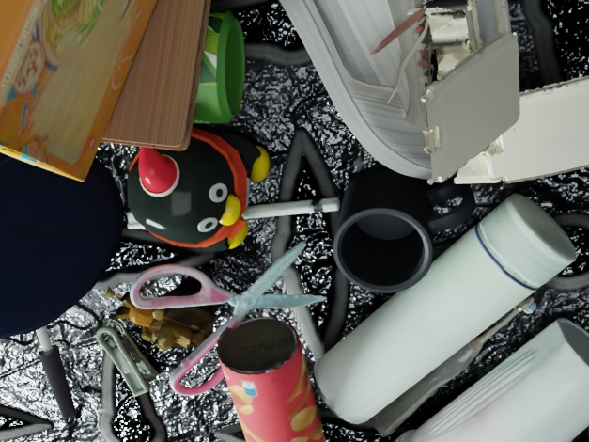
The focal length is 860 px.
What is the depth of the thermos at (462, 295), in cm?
68.7
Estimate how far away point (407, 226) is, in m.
0.617
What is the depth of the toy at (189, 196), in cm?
66.7
